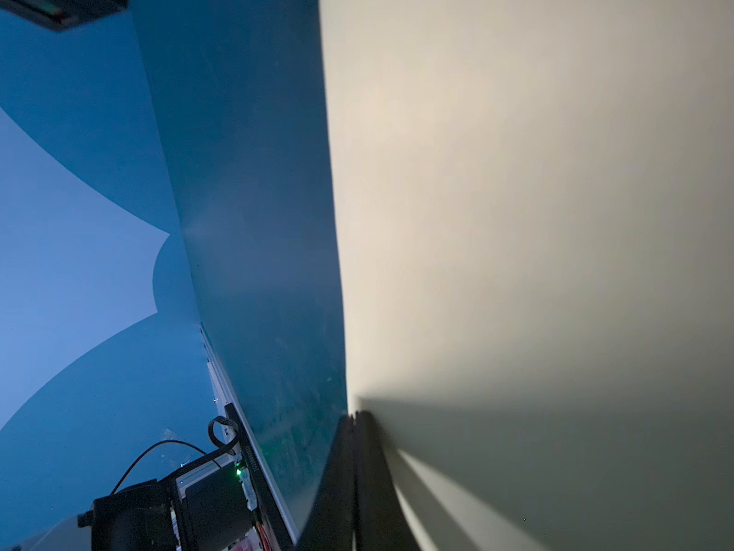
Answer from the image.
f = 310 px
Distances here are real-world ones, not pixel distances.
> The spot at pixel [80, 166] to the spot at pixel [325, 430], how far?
484mm
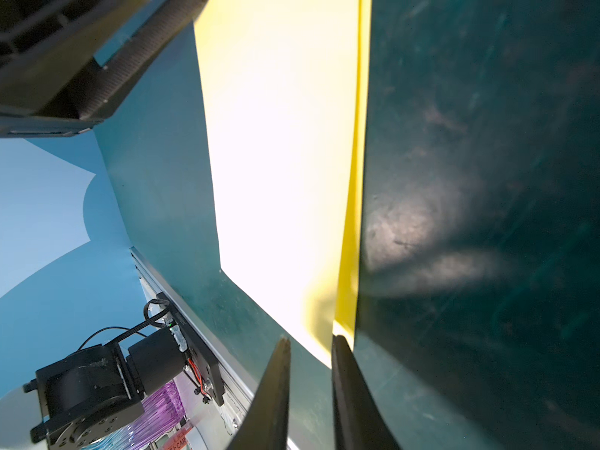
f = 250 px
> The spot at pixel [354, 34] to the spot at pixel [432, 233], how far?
56mm
